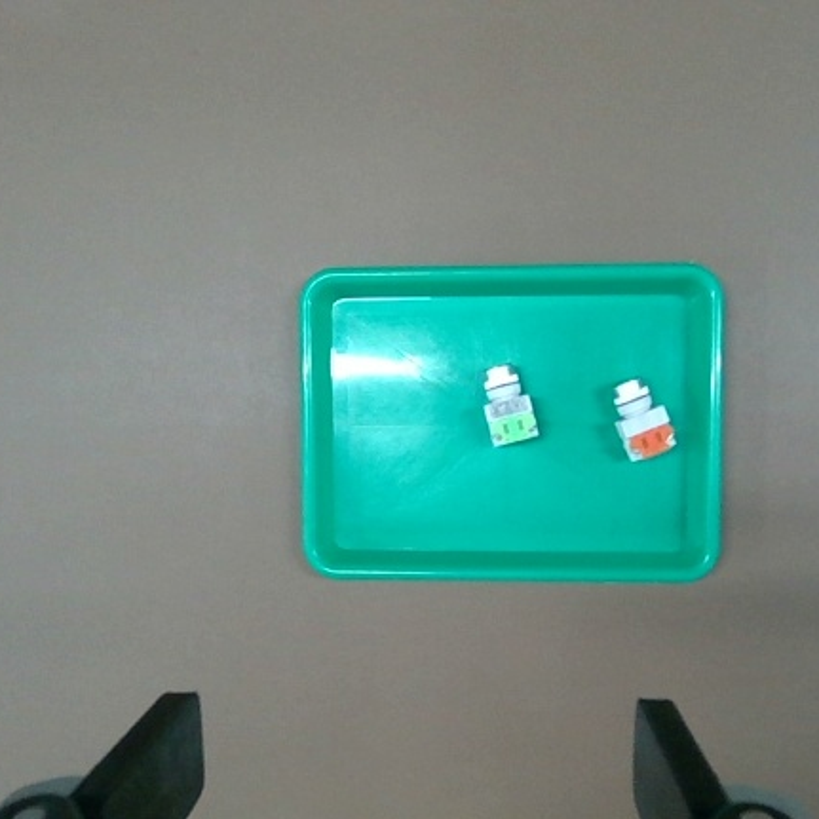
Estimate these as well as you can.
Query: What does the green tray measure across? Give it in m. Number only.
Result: 0.337
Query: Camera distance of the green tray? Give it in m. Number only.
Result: 0.622
